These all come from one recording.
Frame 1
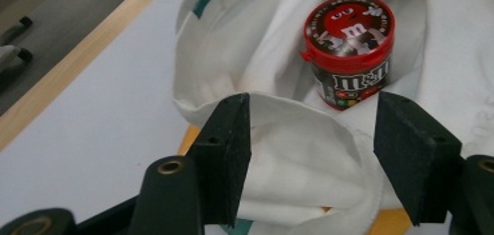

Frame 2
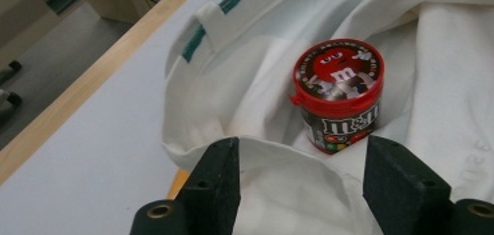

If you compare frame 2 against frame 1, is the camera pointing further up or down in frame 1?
Down
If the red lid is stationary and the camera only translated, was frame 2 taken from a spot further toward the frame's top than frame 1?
Yes
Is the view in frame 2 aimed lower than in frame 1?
No
